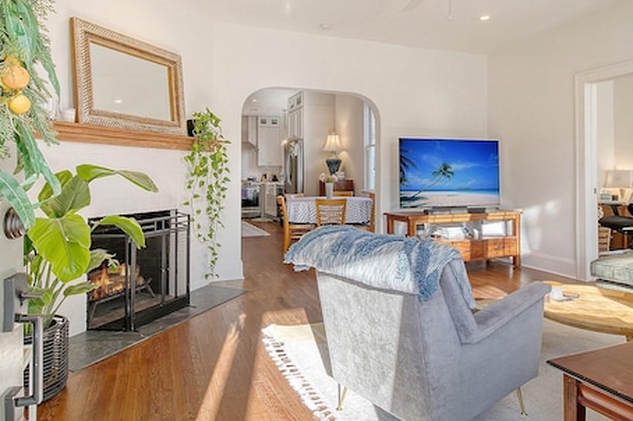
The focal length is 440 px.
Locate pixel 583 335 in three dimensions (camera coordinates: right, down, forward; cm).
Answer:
(191, 89, 322)

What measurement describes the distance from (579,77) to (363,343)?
14.1ft

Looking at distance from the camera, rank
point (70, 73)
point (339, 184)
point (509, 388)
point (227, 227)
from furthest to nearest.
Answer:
point (339, 184) → point (227, 227) → point (70, 73) → point (509, 388)

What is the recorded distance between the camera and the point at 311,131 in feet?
31.2

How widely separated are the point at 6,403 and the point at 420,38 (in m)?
5.37

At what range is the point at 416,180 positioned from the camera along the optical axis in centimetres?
528

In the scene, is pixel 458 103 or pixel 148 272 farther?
pixel 458 103

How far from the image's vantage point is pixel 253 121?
11.8m

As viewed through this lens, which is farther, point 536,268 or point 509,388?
point 536,268

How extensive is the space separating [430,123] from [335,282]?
4269 mm

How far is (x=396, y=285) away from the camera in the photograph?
160 centimetres

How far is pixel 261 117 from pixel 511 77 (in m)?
7.45

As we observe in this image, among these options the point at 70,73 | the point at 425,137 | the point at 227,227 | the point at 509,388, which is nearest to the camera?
the point at 509,388

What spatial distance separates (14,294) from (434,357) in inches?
53.8

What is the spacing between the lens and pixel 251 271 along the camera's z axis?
530 centimetres

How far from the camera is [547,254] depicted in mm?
5237

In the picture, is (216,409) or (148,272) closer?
(216,409)

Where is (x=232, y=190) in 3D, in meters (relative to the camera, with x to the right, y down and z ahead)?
(-0.92, -0.23, 4.70)

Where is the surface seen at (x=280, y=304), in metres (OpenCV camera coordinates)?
(-0.32, 0.84, 4.00)

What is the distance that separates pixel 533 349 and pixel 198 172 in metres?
3.14

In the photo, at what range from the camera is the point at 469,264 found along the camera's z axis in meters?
5.77

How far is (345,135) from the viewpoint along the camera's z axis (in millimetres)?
8949

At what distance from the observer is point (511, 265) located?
5551mm
